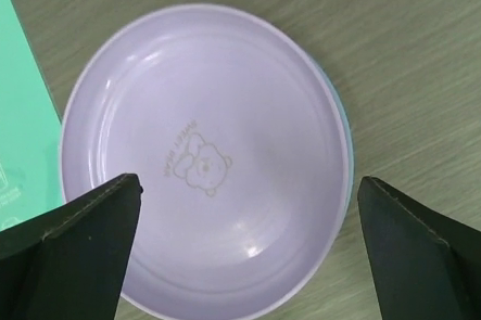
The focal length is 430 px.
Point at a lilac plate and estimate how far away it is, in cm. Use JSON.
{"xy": [201, 101], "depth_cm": 28.8}
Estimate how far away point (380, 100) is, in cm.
29.2
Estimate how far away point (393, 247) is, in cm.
11.5
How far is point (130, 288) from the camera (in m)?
0.282
